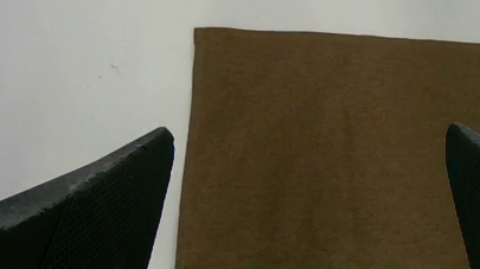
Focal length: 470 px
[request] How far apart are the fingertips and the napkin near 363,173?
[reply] 39 centimeters.
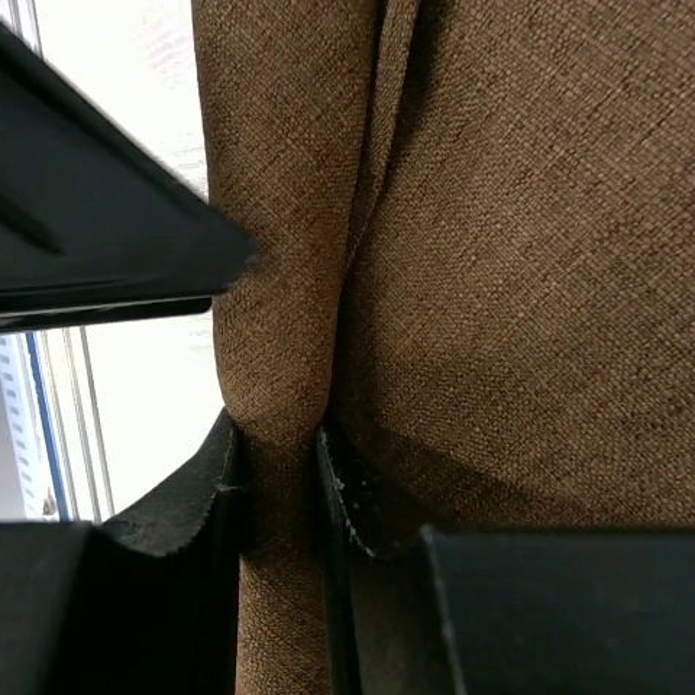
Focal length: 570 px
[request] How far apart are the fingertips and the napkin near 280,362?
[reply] 3 centimeters.
